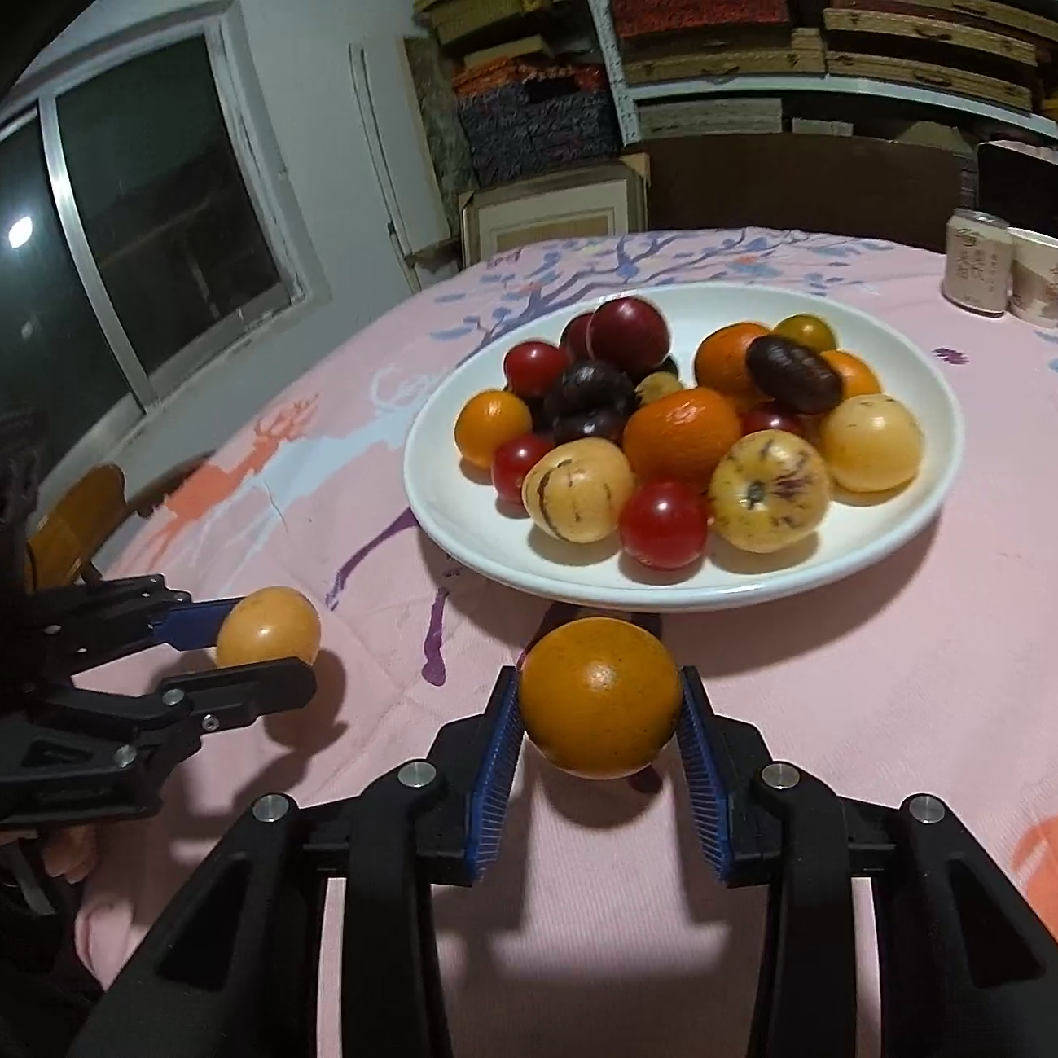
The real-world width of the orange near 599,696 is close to 3.7 cm.
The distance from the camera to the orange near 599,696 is 9.9 cm.
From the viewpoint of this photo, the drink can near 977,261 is 27.8 cm away.
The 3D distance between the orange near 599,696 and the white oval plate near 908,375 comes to 21.7 cm.
